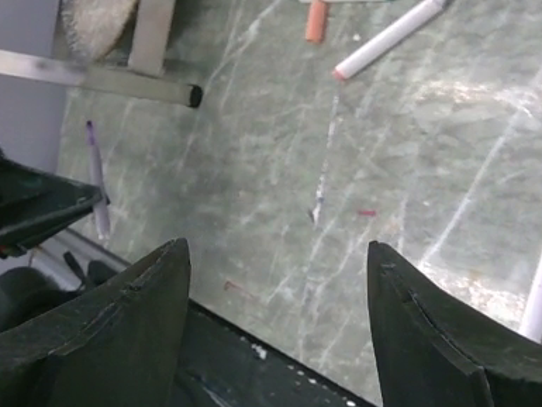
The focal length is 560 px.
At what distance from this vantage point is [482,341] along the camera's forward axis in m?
0.080

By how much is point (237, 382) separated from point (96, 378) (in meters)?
0.428

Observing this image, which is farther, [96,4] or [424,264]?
[96,4]

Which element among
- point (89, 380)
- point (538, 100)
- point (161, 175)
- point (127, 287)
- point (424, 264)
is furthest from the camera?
point (161, 175)

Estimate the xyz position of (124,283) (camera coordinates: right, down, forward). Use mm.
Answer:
(-29, 16, 111)

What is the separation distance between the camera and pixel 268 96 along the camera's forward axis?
1.558ft

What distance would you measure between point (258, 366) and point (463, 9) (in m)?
0.321

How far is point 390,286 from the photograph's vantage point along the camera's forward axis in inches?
4.35

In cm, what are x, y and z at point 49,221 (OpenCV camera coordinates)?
(-17.2, 1.4, 43.9)

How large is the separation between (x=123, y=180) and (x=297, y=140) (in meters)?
0.288

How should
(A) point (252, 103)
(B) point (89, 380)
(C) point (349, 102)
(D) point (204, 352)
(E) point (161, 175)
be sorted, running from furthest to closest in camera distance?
(E) point (161, 175) > (D) point (204, 352) > (A) point (252, 103) > (C) point (349, 102) > (B) point (89, 380)

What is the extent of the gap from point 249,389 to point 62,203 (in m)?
0.219

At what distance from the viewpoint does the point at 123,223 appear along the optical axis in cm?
65.6

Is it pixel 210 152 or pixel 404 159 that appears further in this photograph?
pixel 210 152

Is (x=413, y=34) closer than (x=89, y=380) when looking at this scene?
No

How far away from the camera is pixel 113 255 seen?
2.203 ft

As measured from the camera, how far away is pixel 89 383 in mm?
81

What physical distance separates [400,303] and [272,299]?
37.2 cm

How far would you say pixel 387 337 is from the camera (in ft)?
0.376

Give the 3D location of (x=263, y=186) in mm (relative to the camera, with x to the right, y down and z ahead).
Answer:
(-6, -15, 477)

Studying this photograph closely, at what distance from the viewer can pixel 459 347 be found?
7.8 centimetres

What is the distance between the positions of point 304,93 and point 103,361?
377 mm

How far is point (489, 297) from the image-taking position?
327 millimetres
